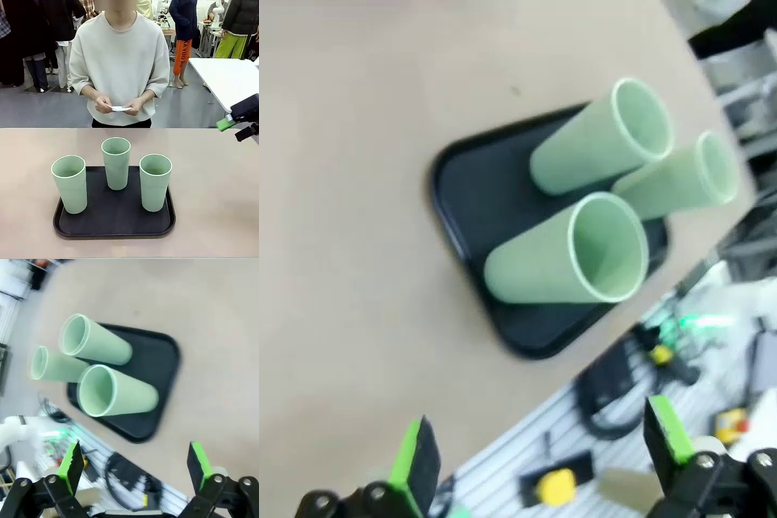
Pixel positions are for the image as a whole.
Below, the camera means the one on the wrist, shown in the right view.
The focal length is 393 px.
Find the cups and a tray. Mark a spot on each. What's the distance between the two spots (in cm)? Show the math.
Cups: pixel (570, 260), depth: about 28.0 cm
Tray: pixel (462, 178), depth: about 41.9 cm
Difference across the image: about 13.5 cm
Depth difference = 41.9 - 28.0 = 13.9 cm
Total distance = sqrt(difference across the image^2 + depth difference^2) = sqrt(13.5^2 + 13.9^2) = 19.4 cm
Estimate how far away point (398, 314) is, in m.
0.368
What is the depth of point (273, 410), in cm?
28.9
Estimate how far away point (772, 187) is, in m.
2.017
